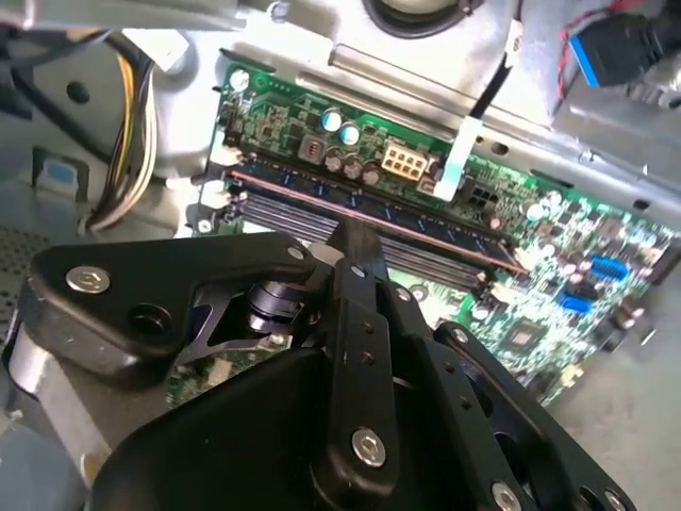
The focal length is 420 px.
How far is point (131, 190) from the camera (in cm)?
19.7
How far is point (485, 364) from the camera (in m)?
0.107
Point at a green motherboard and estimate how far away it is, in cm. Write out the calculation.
Location: (564, 263)
Edges: (232, 63), (627, 329)
Apparent span = sqrt((627 - 232)^2 + (329 - 63)^2) = 476 px
Physical span ≈ 24.5 cm
Depth = focal length * physical span / apparent span = 420 * 24.5 / 476 = 21.6 cm
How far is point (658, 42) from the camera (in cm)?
13.0
